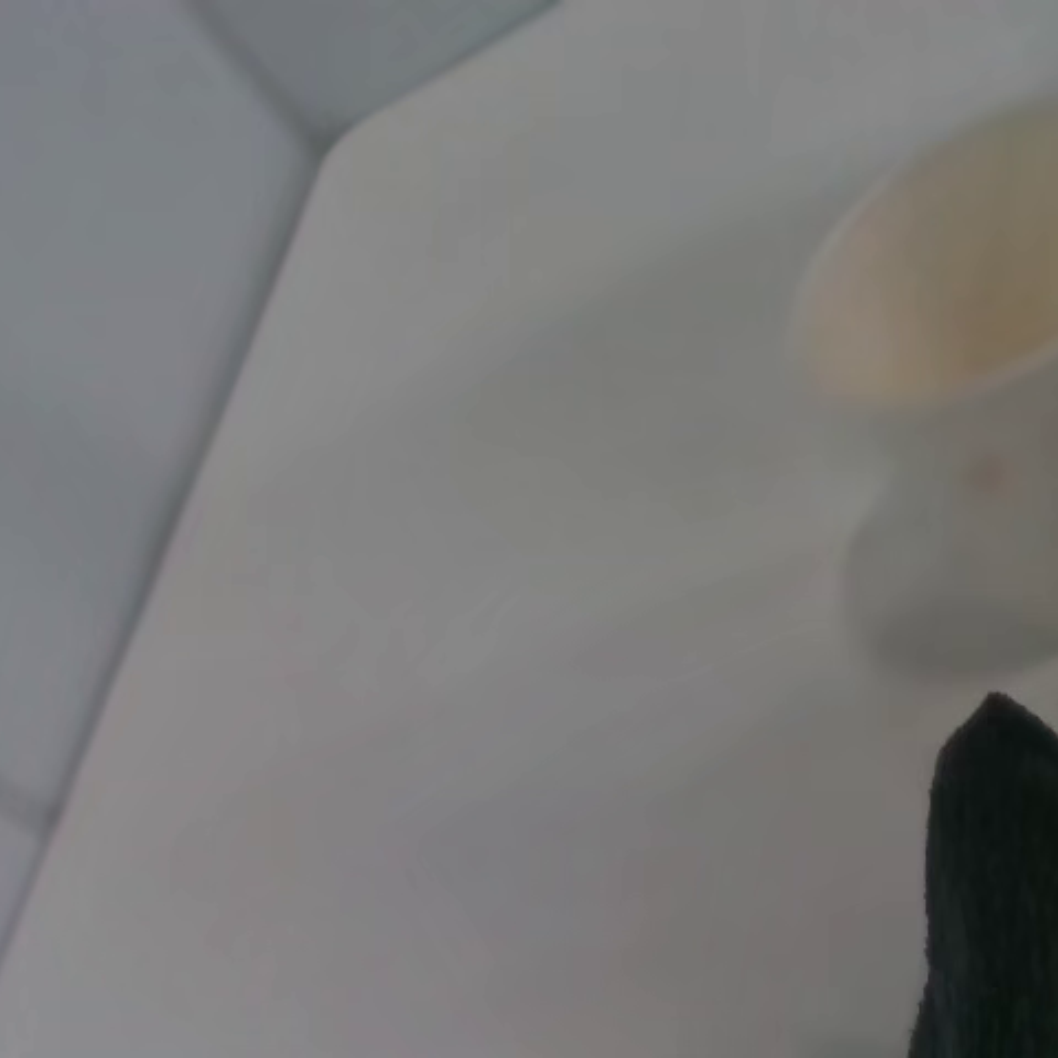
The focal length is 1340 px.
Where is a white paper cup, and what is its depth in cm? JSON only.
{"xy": [1023, 373], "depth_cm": 21.1}
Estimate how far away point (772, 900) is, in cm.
27.2
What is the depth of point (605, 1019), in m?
0.276
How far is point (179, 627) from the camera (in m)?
0.467
